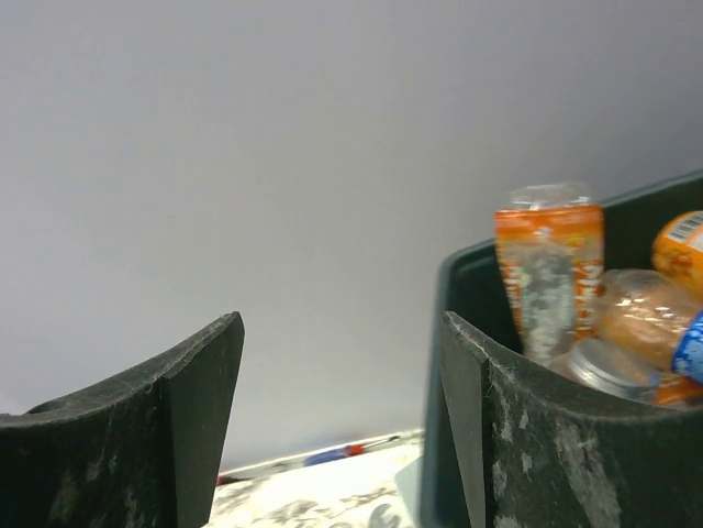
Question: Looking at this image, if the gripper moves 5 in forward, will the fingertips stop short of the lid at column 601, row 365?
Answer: No.

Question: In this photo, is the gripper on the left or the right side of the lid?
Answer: Left.

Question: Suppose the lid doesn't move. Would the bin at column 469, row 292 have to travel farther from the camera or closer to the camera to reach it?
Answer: Closer.

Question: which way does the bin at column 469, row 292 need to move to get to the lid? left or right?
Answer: Right.

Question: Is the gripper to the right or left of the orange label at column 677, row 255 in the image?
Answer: Left.

